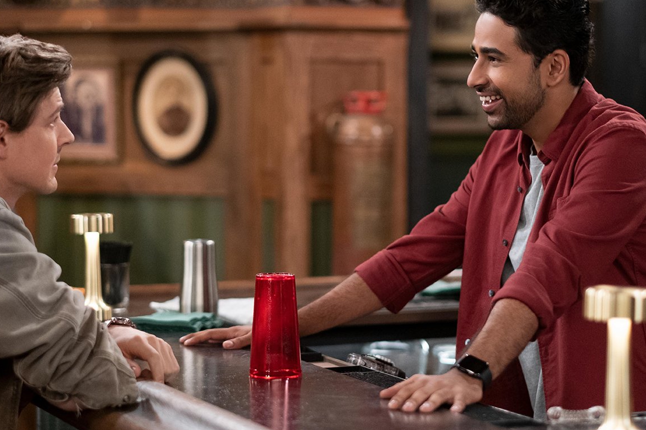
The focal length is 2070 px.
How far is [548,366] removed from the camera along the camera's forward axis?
4413mm

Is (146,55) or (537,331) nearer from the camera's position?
(537,331)

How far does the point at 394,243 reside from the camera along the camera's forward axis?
516cm

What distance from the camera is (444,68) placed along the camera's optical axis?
15.4m

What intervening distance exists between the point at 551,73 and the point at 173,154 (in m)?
9.00

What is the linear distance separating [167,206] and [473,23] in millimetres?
3044

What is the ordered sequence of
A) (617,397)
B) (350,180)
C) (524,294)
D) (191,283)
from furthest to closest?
(350,180)
(191,283)
(524,294)
(617,397)

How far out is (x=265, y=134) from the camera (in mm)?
13045

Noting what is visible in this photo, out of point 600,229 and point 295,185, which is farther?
point 295,185

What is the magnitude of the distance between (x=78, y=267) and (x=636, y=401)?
975 centimetres

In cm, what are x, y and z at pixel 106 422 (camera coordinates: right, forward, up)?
(-37, 355, -36)

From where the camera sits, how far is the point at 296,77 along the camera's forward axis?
12.7 meters

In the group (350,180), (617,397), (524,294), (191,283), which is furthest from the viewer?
(350,180)

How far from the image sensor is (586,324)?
432 cm

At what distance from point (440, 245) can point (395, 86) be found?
7.92m

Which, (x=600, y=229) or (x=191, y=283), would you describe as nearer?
(x=600, y=229)

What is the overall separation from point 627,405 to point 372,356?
166 centimetres

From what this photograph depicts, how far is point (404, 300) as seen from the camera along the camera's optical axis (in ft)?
16.8

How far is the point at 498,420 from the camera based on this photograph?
135 inches

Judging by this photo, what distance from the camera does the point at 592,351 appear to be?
4.30 m

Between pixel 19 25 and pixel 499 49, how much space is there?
915 cm

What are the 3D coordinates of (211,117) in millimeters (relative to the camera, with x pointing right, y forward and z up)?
(-714, 13323, 629)

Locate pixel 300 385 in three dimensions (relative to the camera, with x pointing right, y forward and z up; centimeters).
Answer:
(-4, 387, -32)
